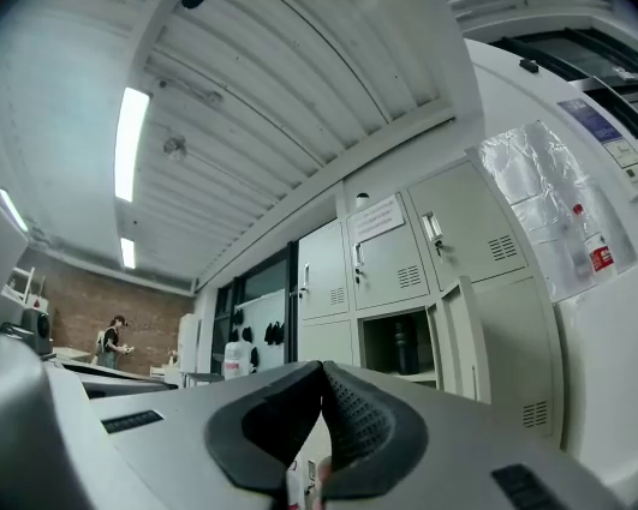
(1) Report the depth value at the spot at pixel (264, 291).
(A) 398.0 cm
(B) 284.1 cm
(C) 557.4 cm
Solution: (B)
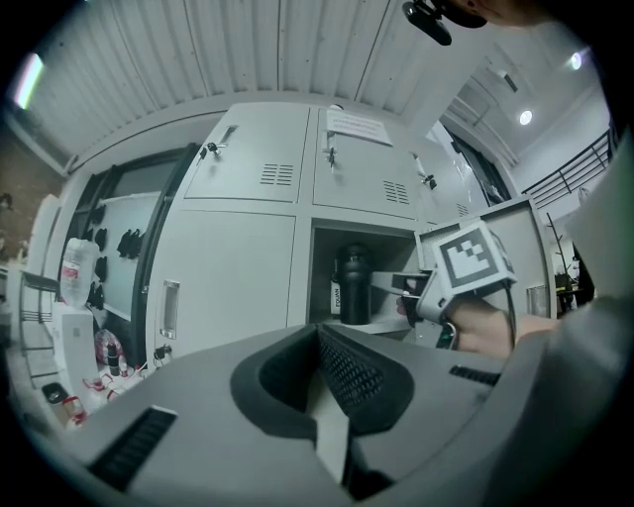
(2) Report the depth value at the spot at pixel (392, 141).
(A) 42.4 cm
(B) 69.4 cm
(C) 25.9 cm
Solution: (A)
